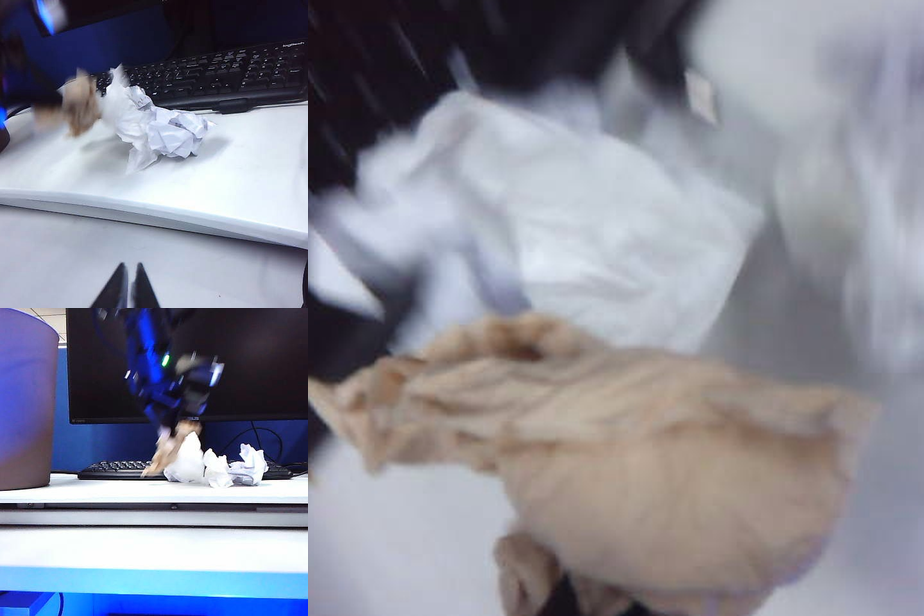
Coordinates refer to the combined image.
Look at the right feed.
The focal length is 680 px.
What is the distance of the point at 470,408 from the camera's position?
0.124 meters

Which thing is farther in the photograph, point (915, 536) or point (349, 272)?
point (349, 272)

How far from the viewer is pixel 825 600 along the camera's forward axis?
16.6cm

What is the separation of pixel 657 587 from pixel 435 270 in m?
0.133

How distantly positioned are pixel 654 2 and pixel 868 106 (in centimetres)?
6.5

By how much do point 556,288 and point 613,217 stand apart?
2.5cm

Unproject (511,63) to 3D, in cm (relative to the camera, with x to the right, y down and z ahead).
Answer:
(-2.9, -6.8, 19.4)

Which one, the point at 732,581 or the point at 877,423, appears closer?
the point at 732,581

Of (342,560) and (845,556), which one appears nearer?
(845,556)

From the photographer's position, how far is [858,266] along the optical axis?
6.64 inches

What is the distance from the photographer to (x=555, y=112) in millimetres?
192

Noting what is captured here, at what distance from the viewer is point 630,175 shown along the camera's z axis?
191 millimetres

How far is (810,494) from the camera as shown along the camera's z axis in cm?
10.4

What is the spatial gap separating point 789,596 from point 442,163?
0.146 meters

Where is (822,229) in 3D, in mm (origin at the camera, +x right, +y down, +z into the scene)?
(53, -20, 173)

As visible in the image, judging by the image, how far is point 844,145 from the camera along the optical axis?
0.172 metres

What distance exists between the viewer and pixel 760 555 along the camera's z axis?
99 millimetres
